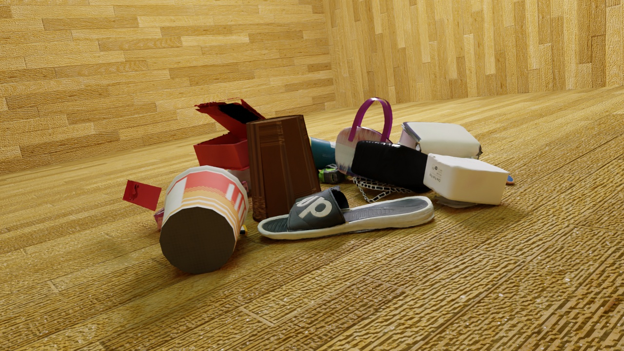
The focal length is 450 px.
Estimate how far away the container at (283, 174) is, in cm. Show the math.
Edge pixels: (265, 119), (287, 214)
True span ≈ 17.1 cm
Span in pixels = √((287 − 265)² + (214 − 119)²) = 98 px
Depth = focal length × true span / span in pixels = 450 × 17.1 / 98 = 78.5 cm
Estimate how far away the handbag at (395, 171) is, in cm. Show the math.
Edge pixels: (350, 169), (425, 169)
True span ≈ 14.0 cm
Span in pixels = 425 − 350 = 75 px
Depth = focal length × true span / span in pixels = 450 × 14.0 / 75 = 84.0 cm
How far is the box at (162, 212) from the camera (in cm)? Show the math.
Edge pixels: (155, 222), (246, 182)
True span ≈ 19.6 cm
Span in pixels = √((246 − 155)² + (222 − 182)²) = 99 px
Depth = focal length × true span / span in pixels = 450 × 19.6 / 99 = 89.1 cm
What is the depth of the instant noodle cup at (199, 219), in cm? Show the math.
Edge pixels: (204, 165), (203, 273)
True span ≈ 14.9 cm
Span in pixels = √((204 − 203)² + (273 − 165)²) = 108 px
Depth = focal length × true span / span in pixels = 450 × 14.9 / 108 = 62.1 cm
